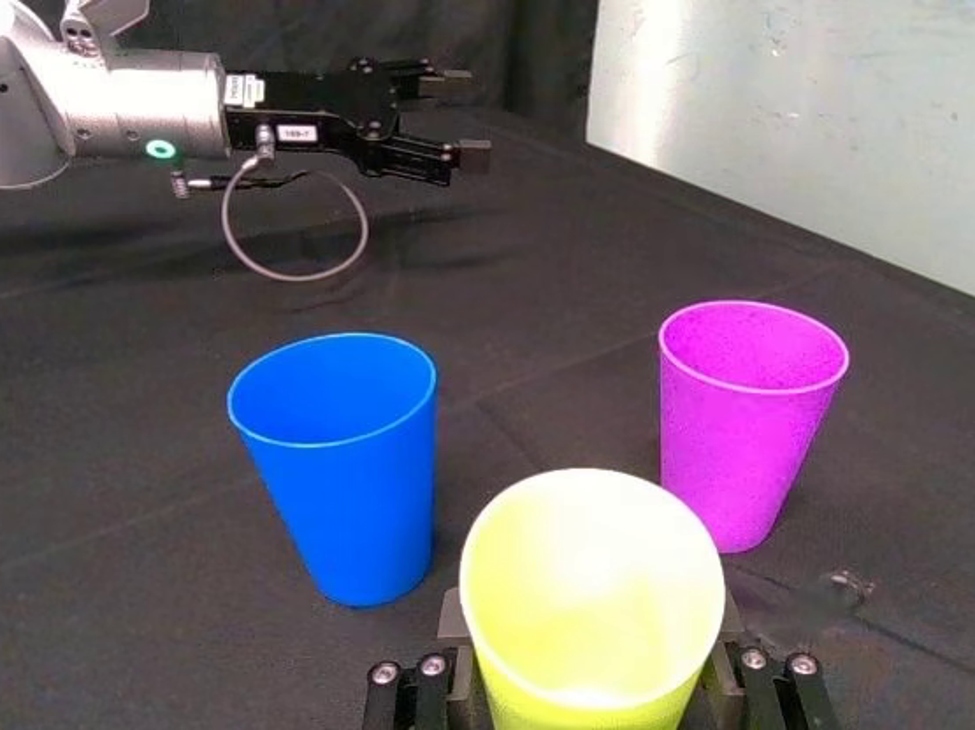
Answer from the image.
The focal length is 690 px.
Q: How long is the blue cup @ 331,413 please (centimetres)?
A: 9.2 centimetres.
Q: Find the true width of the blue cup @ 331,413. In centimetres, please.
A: About 5.4 centimetres across.
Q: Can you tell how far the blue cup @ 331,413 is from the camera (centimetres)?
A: Depth: 24.9 centimetres.
